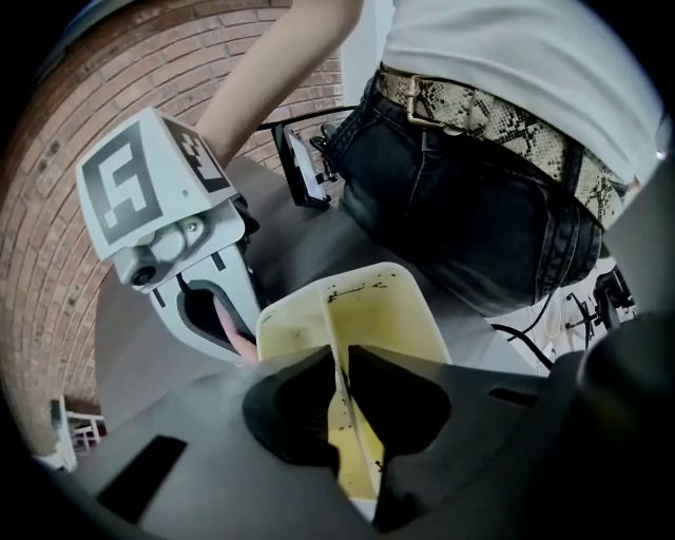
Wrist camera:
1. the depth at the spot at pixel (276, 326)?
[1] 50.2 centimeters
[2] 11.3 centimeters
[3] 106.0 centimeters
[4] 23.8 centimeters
2
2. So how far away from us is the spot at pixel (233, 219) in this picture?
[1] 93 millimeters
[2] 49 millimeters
1
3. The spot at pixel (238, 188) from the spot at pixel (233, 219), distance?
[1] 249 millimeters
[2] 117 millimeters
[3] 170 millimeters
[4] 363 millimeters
4
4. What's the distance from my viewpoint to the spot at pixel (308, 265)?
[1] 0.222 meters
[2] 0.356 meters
1
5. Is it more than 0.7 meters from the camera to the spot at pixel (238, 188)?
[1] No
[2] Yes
1
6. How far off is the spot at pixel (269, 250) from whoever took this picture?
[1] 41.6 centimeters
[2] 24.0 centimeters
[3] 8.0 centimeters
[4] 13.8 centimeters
2
